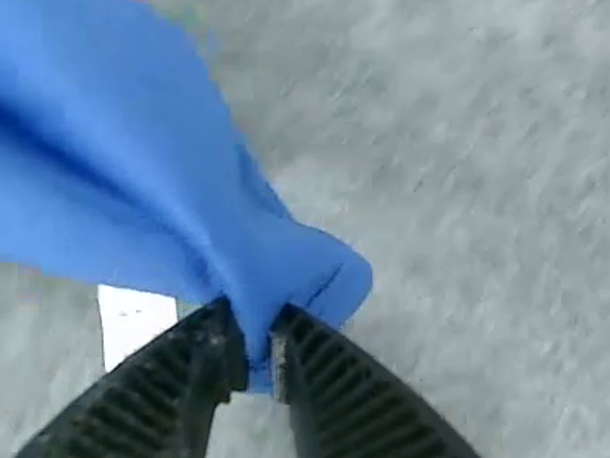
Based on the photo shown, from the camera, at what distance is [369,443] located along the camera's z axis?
0.09m

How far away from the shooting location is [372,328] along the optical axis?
9.24 inches

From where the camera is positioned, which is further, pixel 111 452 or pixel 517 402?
pixel 517 402

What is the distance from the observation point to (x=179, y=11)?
197 millimetres

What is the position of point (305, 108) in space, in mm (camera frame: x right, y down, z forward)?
(0, -38, 212)

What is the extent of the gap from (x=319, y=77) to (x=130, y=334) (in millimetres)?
103

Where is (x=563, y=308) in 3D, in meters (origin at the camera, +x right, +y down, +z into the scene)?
(0.095, 0.029, 0.249)

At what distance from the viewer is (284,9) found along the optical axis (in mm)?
202

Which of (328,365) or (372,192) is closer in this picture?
(328,365)

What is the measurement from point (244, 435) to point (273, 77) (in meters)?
0.12

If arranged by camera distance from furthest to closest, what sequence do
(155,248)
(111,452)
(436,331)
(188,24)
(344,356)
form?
(436,331) > (188,24) > (155,248) > (344,356) > (111,452)

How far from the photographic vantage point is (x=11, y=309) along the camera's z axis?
211 millimetres

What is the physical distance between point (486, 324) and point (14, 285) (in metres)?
0.16

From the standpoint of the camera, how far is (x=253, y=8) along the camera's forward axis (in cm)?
20.1

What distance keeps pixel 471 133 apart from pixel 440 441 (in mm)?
151

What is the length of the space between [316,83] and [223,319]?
109mm

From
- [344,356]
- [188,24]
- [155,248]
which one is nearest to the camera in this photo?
[344,356]

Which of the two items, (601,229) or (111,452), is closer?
(111,452)

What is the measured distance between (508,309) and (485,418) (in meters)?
0.04

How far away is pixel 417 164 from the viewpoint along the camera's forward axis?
0.733 feet

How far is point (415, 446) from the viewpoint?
9.1 centimetres

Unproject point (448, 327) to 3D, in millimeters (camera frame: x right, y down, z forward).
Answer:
(51, 35, 240)

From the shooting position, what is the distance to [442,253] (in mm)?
233
